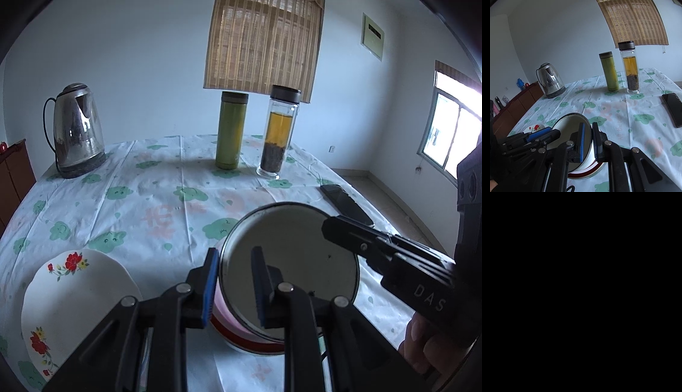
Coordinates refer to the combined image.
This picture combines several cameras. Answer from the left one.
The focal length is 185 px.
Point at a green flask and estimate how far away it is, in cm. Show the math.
Pixel: (230, 129)
Edge pixels: (217, 129), (243, 132)
Size in pixels = √((243 − 217)² + (132 − 129)²) = 26 px
Real size ≈ 5.8 cm
Distance from the camera = focal length × real size / size in pixels = 185 × 5.8 / 26 = 41.3 cm
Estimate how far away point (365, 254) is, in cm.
9.6
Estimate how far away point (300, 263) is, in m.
0.145
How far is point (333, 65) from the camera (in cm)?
146.8
